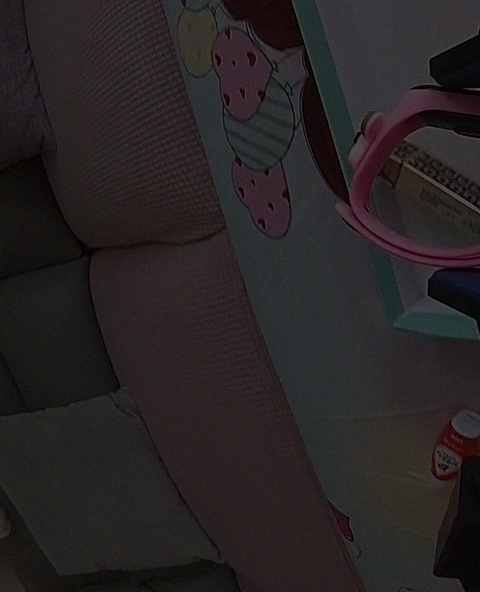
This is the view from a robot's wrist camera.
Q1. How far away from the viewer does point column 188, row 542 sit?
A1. It's roughly 0.816 metres from the lens.

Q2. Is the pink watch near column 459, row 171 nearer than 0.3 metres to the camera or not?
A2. Yes.

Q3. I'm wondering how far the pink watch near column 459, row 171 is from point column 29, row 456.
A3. It comes to 0.879 metres.

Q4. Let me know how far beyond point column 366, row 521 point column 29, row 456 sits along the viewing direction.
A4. The gap is 0.422 metres.

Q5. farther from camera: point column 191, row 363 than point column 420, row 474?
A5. Yes.

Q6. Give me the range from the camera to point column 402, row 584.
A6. Around 0.394 metres.

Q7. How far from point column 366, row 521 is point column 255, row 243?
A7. My estimate is 0.268 metres.

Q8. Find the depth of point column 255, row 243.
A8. Looks like 0.347 metres.

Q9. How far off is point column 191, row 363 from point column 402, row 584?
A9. ~0.335 metres

